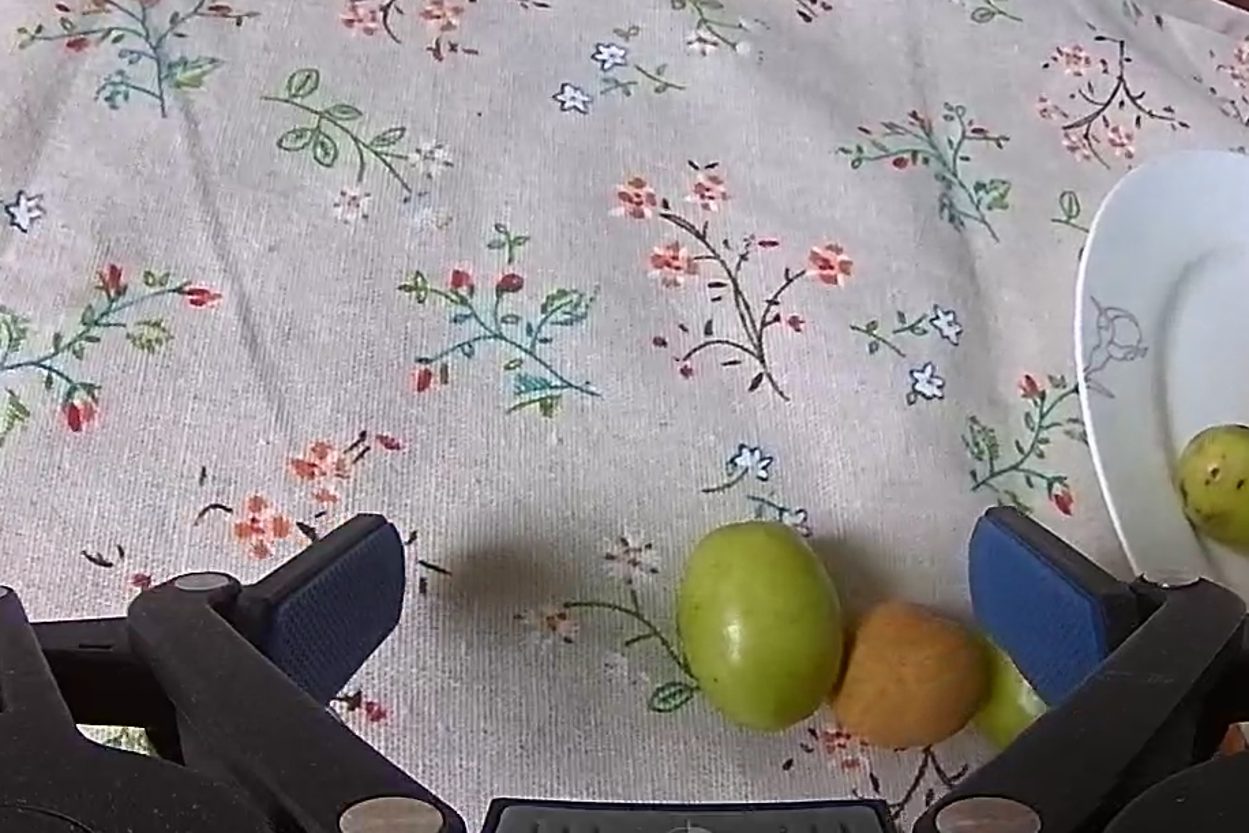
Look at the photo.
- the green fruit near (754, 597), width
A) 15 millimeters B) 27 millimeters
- B
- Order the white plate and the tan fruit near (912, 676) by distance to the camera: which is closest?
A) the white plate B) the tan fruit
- B
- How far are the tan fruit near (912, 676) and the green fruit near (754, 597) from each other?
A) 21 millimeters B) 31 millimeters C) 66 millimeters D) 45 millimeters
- B
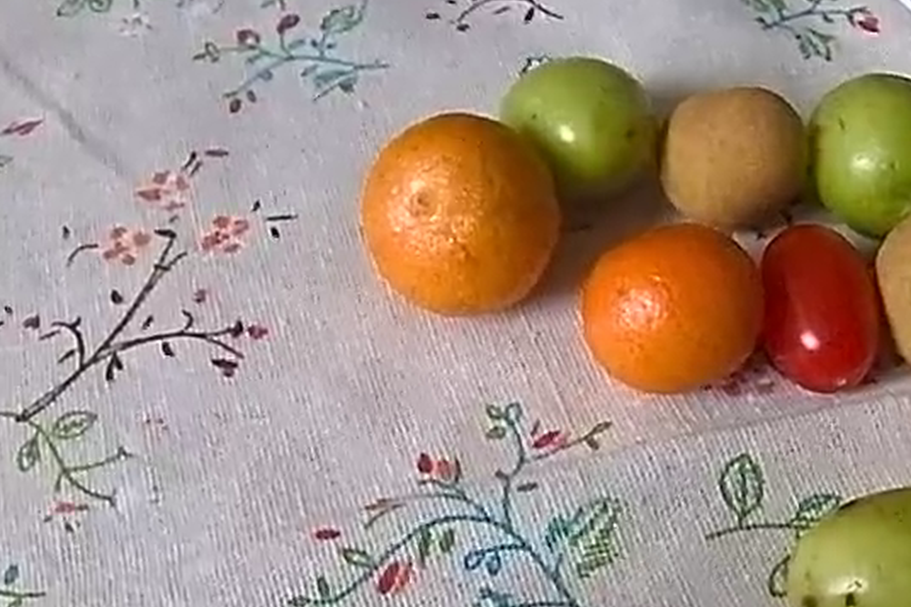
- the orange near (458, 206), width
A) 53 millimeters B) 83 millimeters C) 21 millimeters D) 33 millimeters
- D
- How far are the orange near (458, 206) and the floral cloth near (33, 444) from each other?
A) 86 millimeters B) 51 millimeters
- A
